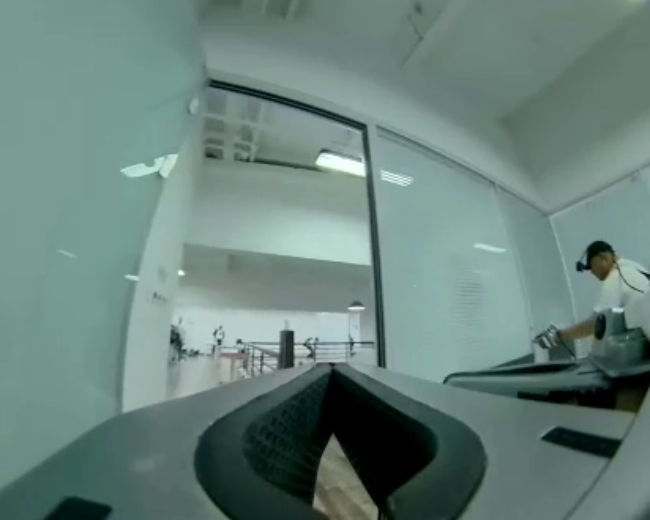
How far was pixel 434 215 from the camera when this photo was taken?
1.230 m

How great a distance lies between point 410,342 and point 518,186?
212.3 cm

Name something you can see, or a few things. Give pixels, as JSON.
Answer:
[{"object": "glass door", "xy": [7, 194]}, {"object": "person", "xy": [614, 278]}]

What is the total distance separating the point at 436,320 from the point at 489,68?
9.210 feet

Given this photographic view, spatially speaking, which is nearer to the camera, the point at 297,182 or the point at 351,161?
the point at 351,161

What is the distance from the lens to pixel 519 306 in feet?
4.437

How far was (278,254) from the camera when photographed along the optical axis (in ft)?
9.350

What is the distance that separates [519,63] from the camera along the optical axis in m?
1.678

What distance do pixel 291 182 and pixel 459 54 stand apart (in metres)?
2.560

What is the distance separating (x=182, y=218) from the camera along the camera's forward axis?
2191 millimetres

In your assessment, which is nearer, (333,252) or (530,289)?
(530,289)

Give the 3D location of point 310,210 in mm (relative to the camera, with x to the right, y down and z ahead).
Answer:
(-205, -679, 3198)

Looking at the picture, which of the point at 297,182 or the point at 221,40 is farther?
the point at 297,182

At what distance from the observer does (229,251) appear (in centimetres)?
264.3

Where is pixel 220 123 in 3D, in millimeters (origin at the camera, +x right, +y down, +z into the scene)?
(-1165, -1496, 2275)

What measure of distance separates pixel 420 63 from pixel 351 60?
1.042 m

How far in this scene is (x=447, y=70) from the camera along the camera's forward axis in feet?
6.331

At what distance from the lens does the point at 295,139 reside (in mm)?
2701
